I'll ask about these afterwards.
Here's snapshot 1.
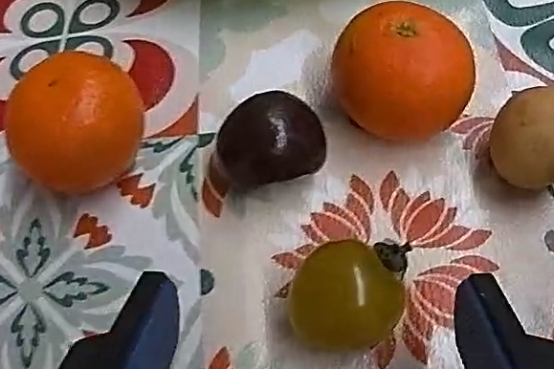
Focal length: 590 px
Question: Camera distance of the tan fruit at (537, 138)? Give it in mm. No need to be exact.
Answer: 148 millimeters

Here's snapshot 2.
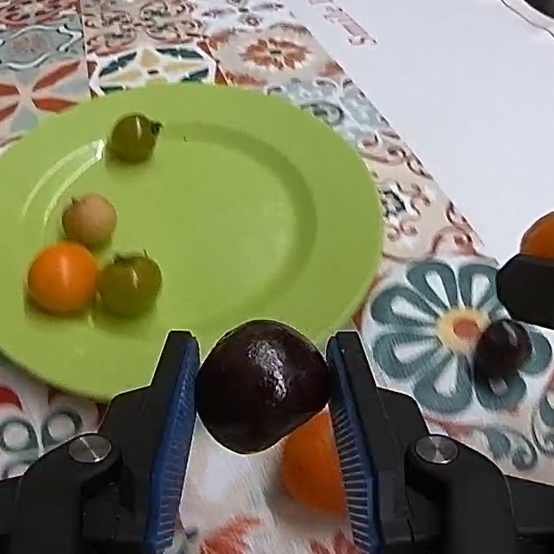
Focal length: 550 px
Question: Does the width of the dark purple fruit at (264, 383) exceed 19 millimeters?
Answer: yes

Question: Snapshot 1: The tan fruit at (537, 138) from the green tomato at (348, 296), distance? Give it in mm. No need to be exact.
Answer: 66 millimeters

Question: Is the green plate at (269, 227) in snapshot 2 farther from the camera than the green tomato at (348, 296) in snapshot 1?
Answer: yes

